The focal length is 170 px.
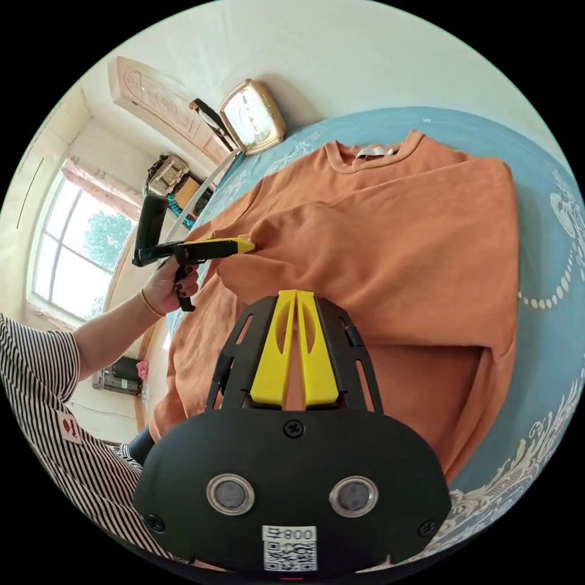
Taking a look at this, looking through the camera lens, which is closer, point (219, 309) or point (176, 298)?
point (176, 298)

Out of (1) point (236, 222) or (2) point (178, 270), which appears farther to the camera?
(1) point (236, 222)

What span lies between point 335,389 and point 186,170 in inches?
116.83

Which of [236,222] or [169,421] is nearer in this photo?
[169,421]

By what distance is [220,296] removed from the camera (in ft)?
1.313

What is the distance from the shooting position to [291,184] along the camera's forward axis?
0.420 m

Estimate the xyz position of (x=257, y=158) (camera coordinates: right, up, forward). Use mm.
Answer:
(-204, 817, 804)

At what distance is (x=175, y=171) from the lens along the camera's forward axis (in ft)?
5.572

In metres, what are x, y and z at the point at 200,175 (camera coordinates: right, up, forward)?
(-1.385, 1.824, 1.969)

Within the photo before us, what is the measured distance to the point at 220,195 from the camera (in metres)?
0.871

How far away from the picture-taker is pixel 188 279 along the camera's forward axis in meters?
0.253

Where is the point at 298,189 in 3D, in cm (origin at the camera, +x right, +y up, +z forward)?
(1.6, 27.6, 39.1)

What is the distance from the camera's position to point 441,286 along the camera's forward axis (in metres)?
0.144

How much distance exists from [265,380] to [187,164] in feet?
9.793

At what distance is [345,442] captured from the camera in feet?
0.130

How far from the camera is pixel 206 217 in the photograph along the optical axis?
0.851m

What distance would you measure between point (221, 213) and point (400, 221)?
26.73 inches

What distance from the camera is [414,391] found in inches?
5.08

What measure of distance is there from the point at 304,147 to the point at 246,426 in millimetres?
779

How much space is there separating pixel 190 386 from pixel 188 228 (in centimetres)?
297.2

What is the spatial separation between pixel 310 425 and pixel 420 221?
261 mm

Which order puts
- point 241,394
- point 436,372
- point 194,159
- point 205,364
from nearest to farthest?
point 241,394 < point 436,372 < point 205,364 < point 194,159

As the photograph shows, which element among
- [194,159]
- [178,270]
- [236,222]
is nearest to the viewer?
[178,270]
